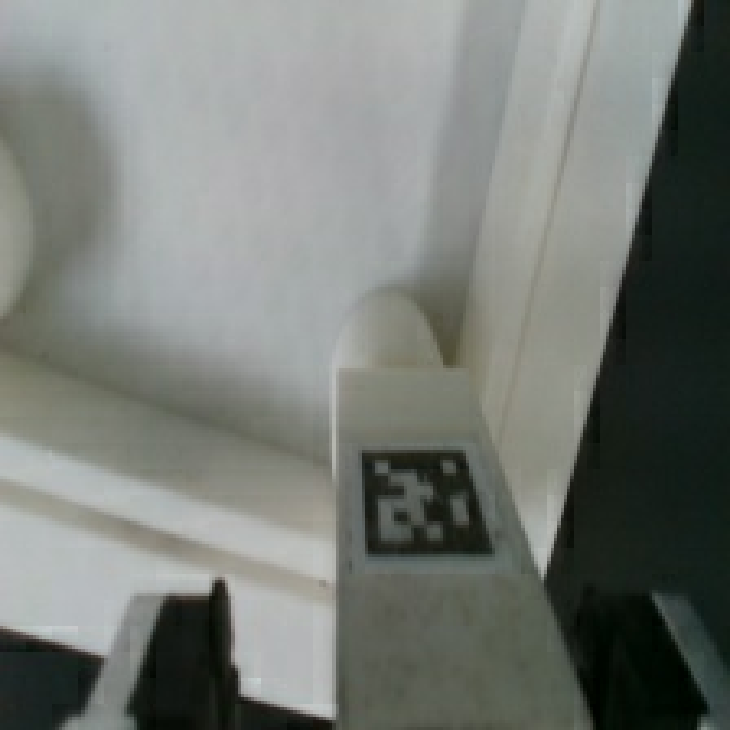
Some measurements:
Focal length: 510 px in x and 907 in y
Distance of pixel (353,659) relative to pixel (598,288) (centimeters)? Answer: Close to 9 cm.
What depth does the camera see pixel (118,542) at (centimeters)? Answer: That's 13 cm.
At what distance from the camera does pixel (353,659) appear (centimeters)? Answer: The camera is 6 cm from pixel (353,659).
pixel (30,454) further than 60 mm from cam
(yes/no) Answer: Yes.
